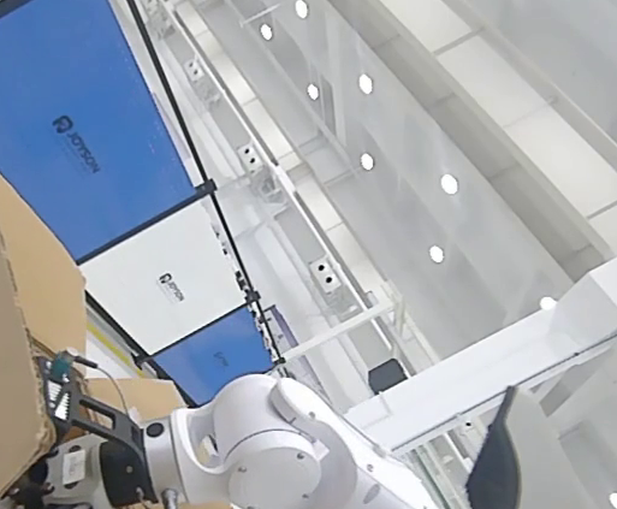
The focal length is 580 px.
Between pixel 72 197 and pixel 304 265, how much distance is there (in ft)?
15.80

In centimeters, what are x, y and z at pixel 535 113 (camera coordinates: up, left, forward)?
(139.6, -229.2, 660.8)

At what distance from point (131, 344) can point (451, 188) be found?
469.9 centimetres

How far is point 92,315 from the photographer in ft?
12.12

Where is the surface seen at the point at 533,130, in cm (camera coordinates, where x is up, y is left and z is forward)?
(121.1, -224.4, 650.9)

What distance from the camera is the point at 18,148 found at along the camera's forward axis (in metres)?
2.63

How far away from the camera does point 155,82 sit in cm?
293.0

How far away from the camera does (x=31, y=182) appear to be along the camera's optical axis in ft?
9.20

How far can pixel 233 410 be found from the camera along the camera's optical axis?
43.2 centimetres

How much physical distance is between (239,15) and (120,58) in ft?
21.29

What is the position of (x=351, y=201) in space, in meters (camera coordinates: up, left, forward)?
(0.677, -0.562, 8.171)

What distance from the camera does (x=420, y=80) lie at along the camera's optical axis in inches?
290.78

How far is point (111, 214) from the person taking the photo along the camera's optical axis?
10.506 feet

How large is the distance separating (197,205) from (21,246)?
307.0 cm

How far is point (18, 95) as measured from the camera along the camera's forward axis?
2.47 m

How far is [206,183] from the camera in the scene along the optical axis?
339.3 cm
